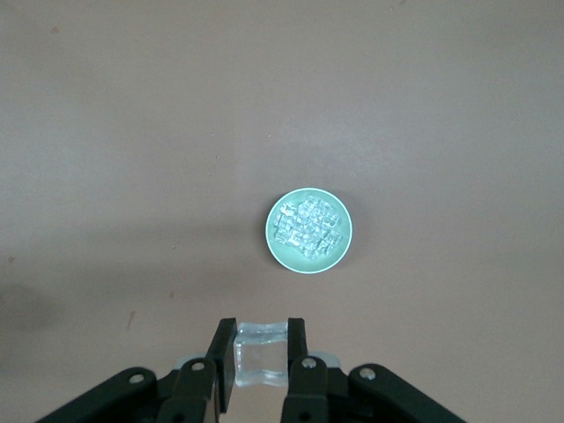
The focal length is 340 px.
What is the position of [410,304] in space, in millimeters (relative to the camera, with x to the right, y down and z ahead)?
(222, 161, 598)

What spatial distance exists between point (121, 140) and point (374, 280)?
1.616ft

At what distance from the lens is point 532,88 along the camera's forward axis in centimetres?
56.4

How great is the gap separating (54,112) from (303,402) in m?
0.647

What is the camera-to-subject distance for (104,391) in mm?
102

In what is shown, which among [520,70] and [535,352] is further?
[535,352]

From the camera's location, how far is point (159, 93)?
560 millimetres

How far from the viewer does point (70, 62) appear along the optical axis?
554 mm

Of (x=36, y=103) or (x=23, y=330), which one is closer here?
(x=36, y=103)

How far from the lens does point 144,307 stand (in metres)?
0.593

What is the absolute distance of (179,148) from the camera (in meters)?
0.568

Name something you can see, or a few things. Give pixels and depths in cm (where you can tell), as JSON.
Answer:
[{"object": "bowl", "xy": [275, 254], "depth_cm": 53.7}, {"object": "clear ice cube", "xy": [262, 352]}]

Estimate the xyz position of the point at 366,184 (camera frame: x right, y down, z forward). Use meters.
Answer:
(0.139, -0.048, 0.577)

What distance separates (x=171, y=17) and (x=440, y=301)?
661 millimetres

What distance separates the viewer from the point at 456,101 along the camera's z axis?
565mm

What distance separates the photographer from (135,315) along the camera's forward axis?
0.595 meters

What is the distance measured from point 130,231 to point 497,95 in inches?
25.96
